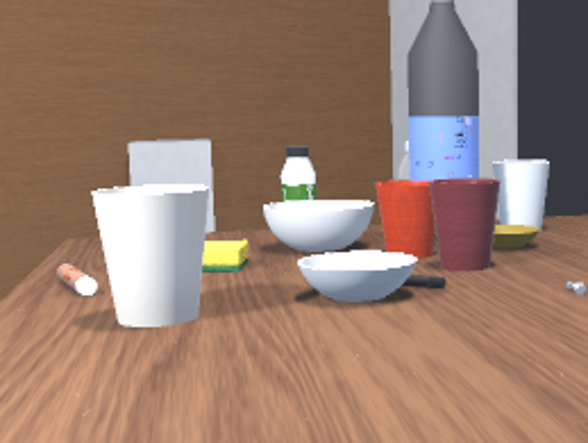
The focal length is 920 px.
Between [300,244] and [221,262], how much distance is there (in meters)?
0.136

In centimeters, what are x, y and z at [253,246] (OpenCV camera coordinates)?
(-5.0, 3.1, 115.9)

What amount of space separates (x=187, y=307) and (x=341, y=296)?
13.3cm

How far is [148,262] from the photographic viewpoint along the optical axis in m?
0.726

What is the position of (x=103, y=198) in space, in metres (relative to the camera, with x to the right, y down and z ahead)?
(-0.145, -0.017, 0.727)

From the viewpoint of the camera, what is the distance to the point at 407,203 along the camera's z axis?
3.289 ft

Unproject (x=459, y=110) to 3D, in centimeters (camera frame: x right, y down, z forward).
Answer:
(20.0, -13.5, 110.4)

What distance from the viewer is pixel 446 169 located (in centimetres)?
111.0

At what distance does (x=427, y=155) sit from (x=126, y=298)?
498 mm

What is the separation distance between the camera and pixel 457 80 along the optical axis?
1.099m

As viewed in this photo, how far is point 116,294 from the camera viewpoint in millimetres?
747

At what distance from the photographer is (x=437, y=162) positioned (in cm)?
111.2

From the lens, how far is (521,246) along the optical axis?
106.3 cm

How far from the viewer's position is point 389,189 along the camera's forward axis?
1.008 metres

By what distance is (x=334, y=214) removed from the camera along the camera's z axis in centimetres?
105.6
